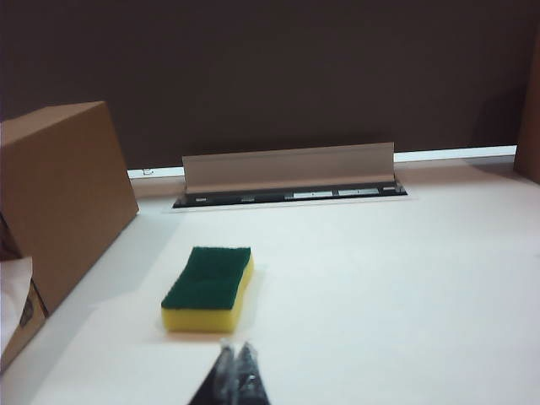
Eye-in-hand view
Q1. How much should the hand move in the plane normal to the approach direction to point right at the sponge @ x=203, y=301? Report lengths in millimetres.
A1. left by 63 millimetres, then down by 189 millimetres

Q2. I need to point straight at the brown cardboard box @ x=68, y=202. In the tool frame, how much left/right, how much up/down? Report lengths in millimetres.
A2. left by 234 millimetres, then down by 150 millimetres

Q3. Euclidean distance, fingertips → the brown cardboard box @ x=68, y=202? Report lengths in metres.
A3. 0.416 metres

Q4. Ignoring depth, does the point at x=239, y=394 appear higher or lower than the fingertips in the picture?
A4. lower

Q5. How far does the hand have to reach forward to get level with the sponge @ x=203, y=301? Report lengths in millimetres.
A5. 197 millimetres

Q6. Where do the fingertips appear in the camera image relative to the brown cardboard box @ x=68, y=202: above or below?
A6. below

